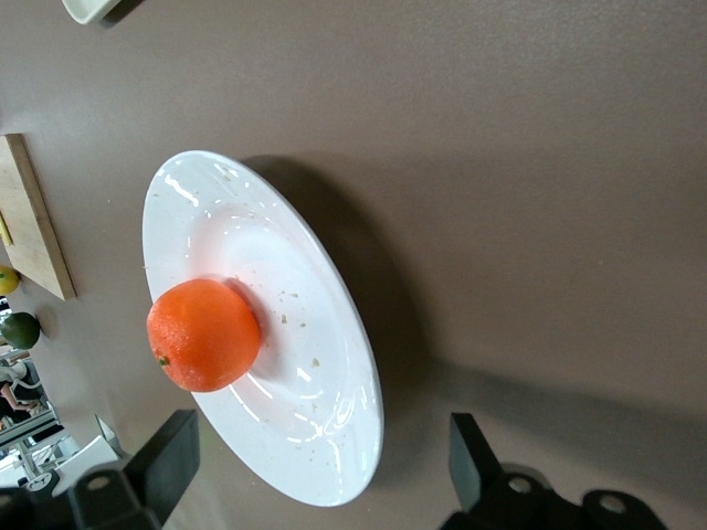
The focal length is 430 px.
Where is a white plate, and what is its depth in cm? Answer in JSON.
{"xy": [301, 419], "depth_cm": 28.6}
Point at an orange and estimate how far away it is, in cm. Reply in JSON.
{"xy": [202, 326], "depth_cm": 26.1}
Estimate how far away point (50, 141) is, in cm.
48.5
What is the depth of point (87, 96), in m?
0.374
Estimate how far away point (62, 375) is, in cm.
97.6
